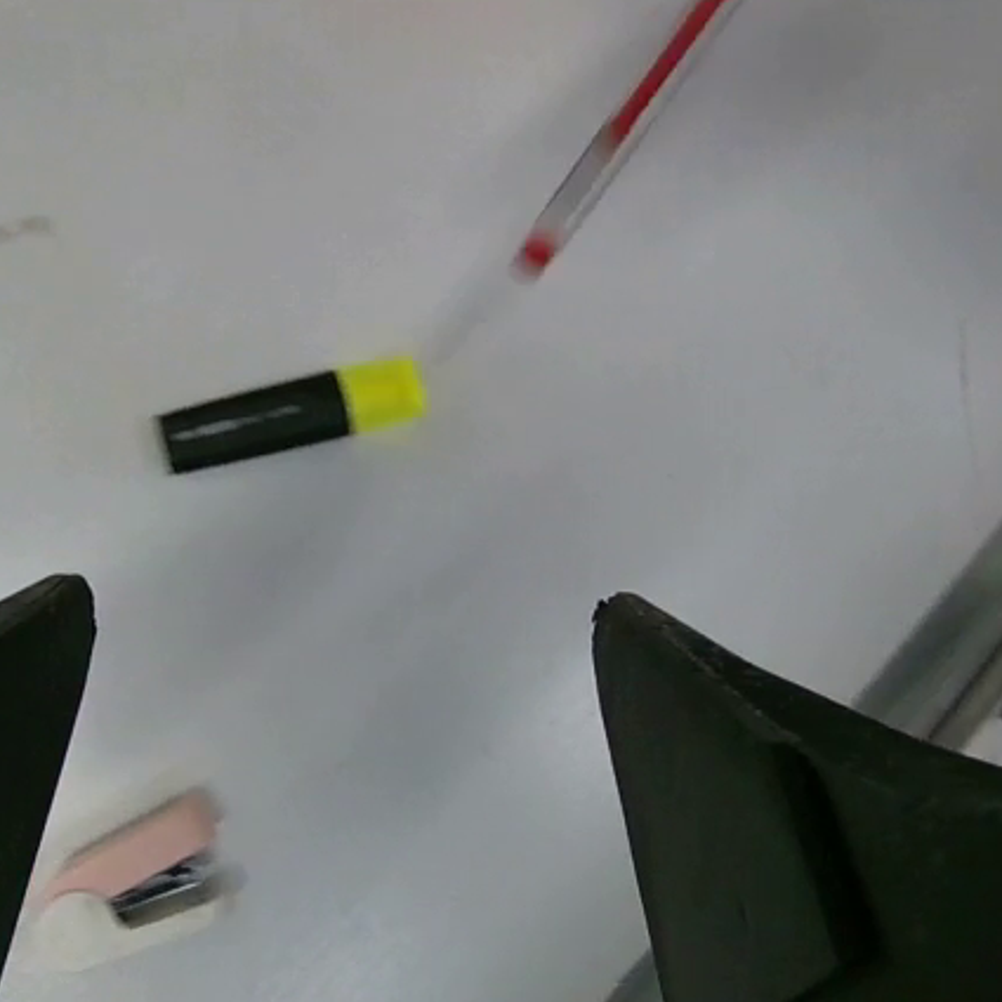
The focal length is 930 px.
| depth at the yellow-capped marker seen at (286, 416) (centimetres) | 35.7 |
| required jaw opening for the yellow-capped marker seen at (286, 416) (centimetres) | 2.6 |
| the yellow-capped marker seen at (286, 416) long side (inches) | 4.1 |
